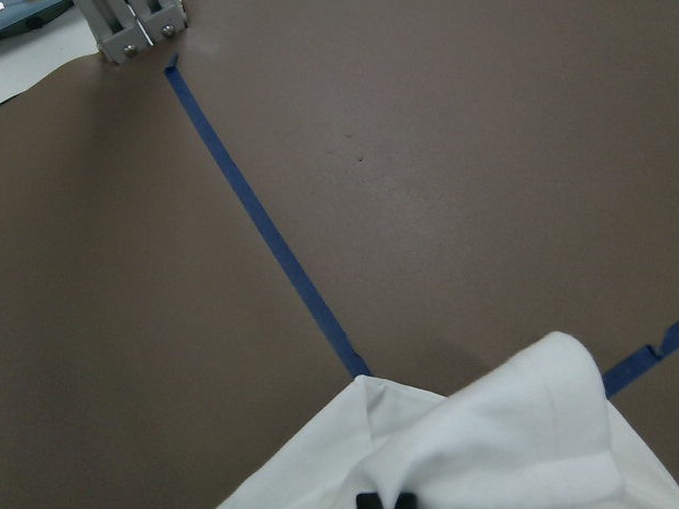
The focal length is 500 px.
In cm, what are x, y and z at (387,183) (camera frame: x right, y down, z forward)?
(3.0, -4.4, 31.3)

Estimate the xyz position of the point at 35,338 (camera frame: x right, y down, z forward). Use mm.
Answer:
(-181, 50, 300)

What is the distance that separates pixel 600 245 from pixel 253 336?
7.79 inches

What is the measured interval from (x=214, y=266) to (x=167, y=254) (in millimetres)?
33

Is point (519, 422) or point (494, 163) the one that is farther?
point (494, 163)

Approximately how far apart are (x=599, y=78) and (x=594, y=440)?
24.0cm

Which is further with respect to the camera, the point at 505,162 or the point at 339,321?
the point at 505,162

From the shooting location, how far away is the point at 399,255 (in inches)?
11.43

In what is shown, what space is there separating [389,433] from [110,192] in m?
0.241

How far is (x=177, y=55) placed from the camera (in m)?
0.389

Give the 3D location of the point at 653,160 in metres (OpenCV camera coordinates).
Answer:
(0.185, -0.056, 0.293)

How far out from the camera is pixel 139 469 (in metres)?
0.258

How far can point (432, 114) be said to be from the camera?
33.2 cm

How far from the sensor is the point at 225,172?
33.6cm

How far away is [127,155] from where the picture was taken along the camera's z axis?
354mm

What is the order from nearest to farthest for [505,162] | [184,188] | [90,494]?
[90,494] → [505,162] → [184,188]

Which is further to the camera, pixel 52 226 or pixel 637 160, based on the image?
pixel 52 226

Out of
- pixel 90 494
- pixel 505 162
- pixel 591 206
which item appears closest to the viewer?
pixel 90 494

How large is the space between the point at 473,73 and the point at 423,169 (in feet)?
0.281

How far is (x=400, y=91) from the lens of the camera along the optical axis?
1.129 ft

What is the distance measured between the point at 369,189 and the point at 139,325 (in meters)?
0.160

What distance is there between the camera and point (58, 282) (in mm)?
315

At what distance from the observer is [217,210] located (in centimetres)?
32.2
